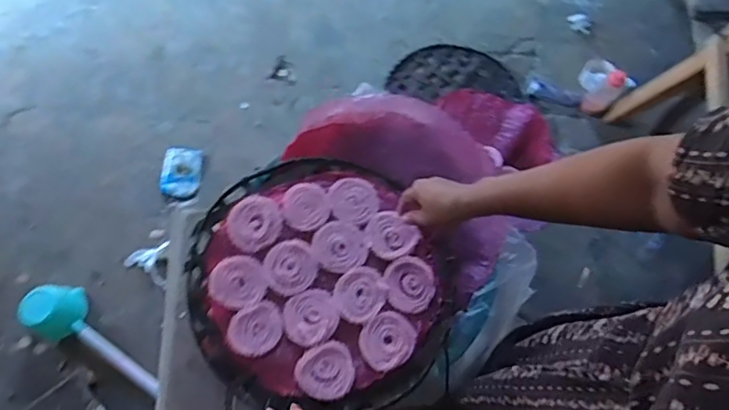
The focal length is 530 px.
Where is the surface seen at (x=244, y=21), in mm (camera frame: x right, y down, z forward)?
(-366, -557, 1581)

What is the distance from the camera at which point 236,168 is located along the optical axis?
1477 millimetres

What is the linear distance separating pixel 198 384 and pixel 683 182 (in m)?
0.89

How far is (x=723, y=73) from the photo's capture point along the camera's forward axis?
43.08 inches

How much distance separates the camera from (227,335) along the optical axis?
2.495 feet

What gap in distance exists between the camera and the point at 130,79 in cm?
145.8

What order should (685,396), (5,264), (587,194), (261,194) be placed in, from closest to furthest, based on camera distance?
(685,396)
(587,194)
(261,194)
(5,264)

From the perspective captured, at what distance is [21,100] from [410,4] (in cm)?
117.2

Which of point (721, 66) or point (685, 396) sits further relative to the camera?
point (721, 66)

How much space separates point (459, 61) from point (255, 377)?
1130mm

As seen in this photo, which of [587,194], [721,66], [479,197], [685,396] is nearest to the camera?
[685,396]

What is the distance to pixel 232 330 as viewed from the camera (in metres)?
0.76

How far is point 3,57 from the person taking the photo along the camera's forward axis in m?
1.50

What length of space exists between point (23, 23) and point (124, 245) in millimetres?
807

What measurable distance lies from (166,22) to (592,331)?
1448 mm

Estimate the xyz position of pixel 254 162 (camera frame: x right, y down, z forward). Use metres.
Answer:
(-0.311, -0.121, 1.482)

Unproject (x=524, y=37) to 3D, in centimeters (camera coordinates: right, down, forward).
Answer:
(48.2, -50.3, 159.6)

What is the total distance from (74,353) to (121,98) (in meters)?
0.68

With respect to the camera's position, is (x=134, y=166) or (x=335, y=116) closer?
(x=335, y=116)

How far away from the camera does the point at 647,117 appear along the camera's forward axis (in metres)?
1.45

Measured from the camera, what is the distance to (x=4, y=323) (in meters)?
1.33

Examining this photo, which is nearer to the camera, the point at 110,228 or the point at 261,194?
the point at 261,194

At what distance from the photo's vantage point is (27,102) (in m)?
1.49
